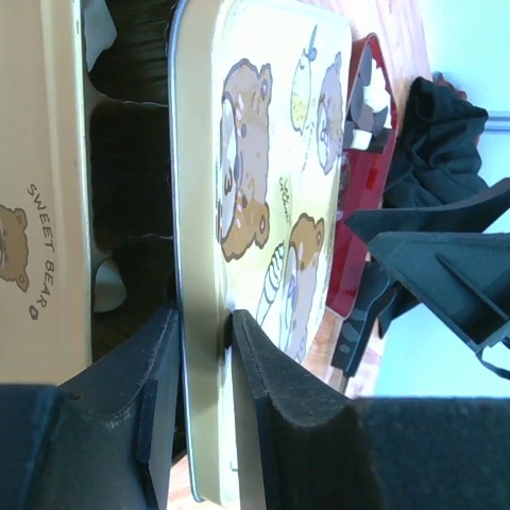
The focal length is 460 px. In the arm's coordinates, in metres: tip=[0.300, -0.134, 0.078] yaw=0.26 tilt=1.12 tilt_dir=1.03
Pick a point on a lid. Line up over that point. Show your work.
Lid: pixel (257, 117)
Where the gripper would land: (112, 295)
Offset right in the image ≈ 0.015 m
Offset up in the image ≈ 0.064 m
Image right, in the arm's axes = (cos(yaw), sin(yaw)) = (cos(0.26), sin(0.26)) = (0.966, 0.257)
Image up, in the arm's axes = (-sin(yaw), cos(yaw)) = (-0.257, 0.966)
Move = offset right × image right + offset up × image up = 0.015 × (0.966, 0.257) + 0.064 × (-0.257, 0.966) = (-0.002, 0.066) m
Goal = tip + move = (0.300, -0.134) + (-0.002, 0.066) = (0.298, -0.068) m
Distance to move = √((-0.002)² + 0.066²) = 0.066 m
Lined up to begin with (within 0.02 m)? 0.066 ≥ 0.02, so no
